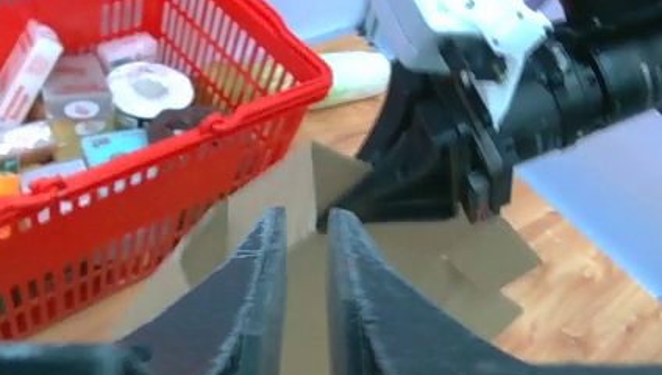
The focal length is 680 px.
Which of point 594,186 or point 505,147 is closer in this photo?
point 505,147

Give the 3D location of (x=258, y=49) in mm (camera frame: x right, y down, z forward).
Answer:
(-79, -151, 725)

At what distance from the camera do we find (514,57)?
10.32 inches

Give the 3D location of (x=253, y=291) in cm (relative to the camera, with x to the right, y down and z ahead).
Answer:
(-1.1, 1.5, 9.7)

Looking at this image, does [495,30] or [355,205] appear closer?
[495,30]

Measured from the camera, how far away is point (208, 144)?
1.955 feet

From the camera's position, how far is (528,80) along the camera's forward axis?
1.053 feet

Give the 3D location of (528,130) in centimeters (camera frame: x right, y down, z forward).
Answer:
(9.4, -2.7, 32.3)

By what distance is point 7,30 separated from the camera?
704 millimetres

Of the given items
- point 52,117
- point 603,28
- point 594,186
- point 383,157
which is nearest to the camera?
point 603,28

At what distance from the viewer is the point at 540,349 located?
0.758 m

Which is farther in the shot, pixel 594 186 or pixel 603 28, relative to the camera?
pixel 594 186

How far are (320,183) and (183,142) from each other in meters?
0.238

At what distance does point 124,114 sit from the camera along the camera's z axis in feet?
2.420

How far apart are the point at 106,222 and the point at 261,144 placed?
16.8 centimetres

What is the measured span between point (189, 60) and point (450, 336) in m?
0.761

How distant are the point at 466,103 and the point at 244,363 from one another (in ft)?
0.797

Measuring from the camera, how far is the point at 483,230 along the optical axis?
49.4 cm

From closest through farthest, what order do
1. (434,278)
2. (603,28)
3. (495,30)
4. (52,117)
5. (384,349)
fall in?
(384,349)
(495,30)
(603,28)
(434,278)
(52,117)

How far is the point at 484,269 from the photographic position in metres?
0.538

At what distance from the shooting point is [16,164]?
65.7 cm

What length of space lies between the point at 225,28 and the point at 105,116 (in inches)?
6.44

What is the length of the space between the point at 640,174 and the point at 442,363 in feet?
3.093
